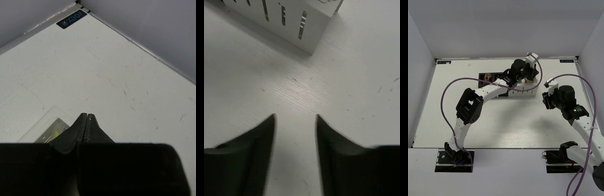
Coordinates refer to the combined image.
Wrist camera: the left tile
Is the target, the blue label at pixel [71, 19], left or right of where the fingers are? left
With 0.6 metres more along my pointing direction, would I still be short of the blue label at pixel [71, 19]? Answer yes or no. no
